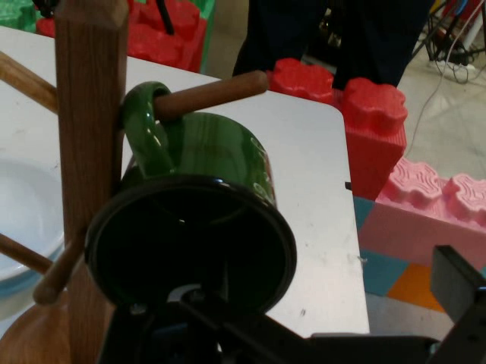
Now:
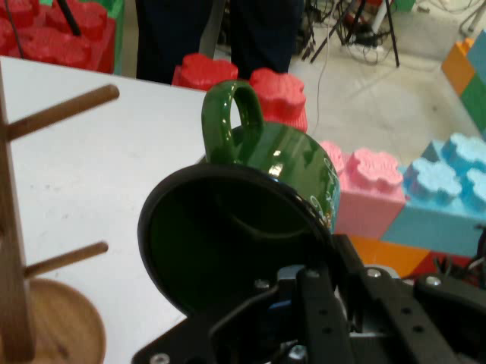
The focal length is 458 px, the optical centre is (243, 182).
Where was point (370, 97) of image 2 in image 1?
[459, 118]
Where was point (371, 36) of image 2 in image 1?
[462, 53]
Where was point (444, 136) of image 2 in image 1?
out of view
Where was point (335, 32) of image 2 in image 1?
[424, 46]
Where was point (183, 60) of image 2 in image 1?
[276, 64]
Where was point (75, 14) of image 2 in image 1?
[169, 12]
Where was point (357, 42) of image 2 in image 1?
[446, 58]
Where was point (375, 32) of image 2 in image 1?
[467, 49]
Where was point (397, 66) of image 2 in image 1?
out of view
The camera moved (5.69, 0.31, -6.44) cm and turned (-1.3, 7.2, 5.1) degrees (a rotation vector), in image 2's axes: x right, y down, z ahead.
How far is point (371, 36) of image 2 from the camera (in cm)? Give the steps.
Match in image 1: (462, 53)
Lens distortion: small
With the camera's turn undone = (462, 53) rotated by (1.3, -7.2, -5.1) degrees = (384, 32)
Disparity in x = 384 - 371 = 13 px
Pixels from centre = 384 - 243 = 141 px
Depth = (focal length * move right - pixels from centre * move ahead) / disparity = (458 * 5.69 - 141 * (-6.44)) / 13 = (2606.02 - (-908.04)) / 13 = 3514.06 / 13 = 270.3 cm
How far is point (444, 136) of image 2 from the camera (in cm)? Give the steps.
Match in image 1: out of view, so can't triangulate
Depth by eye ≈ 221.2 cm
